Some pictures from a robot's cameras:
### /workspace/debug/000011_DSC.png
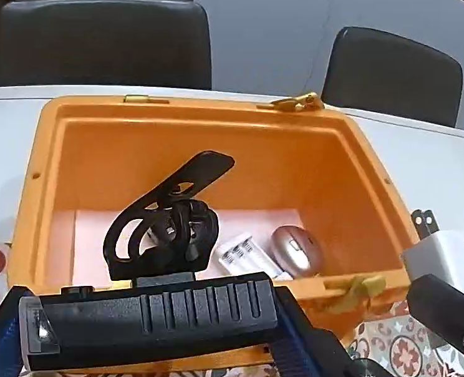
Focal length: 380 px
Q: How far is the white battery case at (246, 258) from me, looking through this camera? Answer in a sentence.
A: I'd say 0.383 meters.
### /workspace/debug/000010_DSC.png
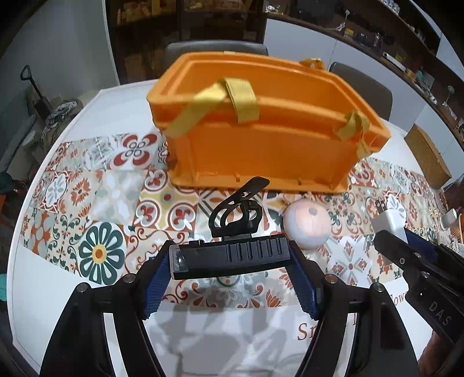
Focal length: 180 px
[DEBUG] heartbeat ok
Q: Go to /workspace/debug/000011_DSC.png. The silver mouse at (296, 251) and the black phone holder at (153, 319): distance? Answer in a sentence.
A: It comes to 0.299 meters.
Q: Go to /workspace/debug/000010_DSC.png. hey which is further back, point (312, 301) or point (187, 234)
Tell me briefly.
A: Point (187, 234), I'd say.
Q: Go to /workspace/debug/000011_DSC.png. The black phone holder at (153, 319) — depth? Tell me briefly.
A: 0.094 meters or so.
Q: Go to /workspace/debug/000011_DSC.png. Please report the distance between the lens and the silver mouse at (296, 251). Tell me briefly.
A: Roughly 0.380 meters.
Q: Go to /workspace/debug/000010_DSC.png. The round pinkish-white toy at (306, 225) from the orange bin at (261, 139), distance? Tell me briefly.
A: 0.117 meters or so.
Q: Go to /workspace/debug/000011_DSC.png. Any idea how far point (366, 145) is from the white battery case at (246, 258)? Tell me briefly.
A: Straight line: 0.162 meters.
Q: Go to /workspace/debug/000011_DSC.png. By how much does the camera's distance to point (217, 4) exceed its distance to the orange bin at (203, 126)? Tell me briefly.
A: 0.547 meters farther.
